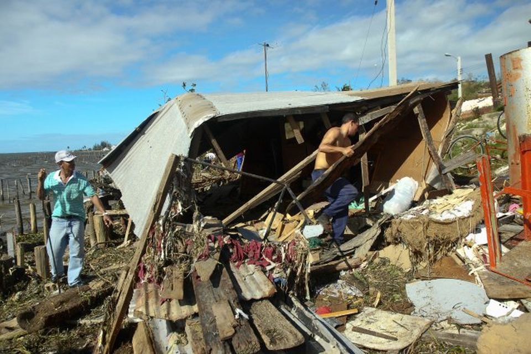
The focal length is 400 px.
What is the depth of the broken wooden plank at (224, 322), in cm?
323.8
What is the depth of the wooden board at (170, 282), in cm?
373.4
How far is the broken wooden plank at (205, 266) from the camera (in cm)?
380.1
